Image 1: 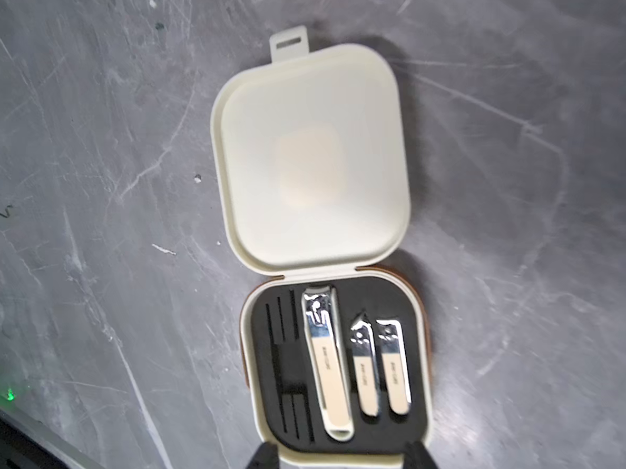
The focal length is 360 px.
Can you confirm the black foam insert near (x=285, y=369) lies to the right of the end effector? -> No.
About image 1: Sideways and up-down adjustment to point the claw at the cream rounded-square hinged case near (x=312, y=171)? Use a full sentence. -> You point straight at the cream rounded-square hinged case near (x=312, y=171) after moving 6 mm left and 40 mm up.
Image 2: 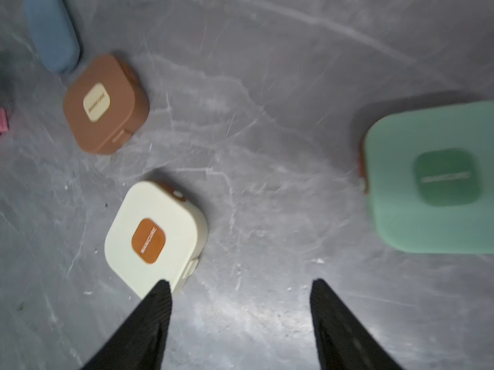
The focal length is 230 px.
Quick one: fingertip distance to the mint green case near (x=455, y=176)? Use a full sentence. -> The gap between the jaw tips and the mint green case near (x=455, y=176) is about 196 mm.
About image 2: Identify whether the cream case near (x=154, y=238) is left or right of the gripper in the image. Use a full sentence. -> To reach the cream case near (x=154, y=238), the hand has to go left.
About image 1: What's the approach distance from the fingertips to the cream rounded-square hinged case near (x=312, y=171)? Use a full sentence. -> Only counting the approach direction, the cream rounded-square hinged case near (x=312, y=171) is forward of the fingertip plane by 145 mm.
